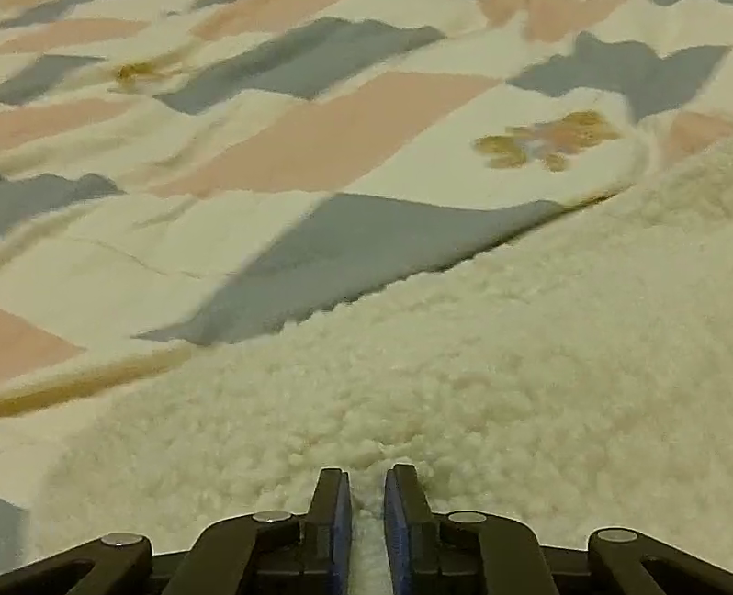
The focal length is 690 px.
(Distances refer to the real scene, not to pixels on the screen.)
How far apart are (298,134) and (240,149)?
38mm

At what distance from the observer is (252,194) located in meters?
0.37

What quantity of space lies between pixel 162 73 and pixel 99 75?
0.222 ft

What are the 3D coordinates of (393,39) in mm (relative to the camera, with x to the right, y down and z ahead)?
(21, -199, 505)

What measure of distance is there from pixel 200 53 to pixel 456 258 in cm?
35.8

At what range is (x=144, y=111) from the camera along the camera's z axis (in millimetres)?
485

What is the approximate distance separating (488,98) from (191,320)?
22.8 centimetres

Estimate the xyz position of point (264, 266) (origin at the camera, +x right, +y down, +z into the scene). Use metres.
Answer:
(-0.048, -0.015, 0.321)

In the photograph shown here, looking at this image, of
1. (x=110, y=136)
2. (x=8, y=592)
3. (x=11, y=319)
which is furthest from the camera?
(x=110, y=136)

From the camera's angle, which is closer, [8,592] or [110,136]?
[8,592]

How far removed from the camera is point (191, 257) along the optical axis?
33.4 cm

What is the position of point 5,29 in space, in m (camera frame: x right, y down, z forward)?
(-0.447, -0.341, 0.728)

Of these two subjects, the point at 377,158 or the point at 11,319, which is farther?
the point at 377,158

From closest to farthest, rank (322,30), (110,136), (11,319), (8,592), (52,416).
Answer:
(8,592), (52,416), (11,319), (110,136), (322,30)

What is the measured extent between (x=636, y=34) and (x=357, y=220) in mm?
334

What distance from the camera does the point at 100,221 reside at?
36.9 centimetres

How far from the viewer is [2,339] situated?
0.29 metres

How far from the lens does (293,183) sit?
0.38 metres

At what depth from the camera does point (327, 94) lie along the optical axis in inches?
17.77

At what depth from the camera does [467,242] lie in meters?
0.32

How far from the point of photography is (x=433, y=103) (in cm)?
41.0

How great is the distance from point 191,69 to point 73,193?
0.625 ft

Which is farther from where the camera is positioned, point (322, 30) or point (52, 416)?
point (322, 30)
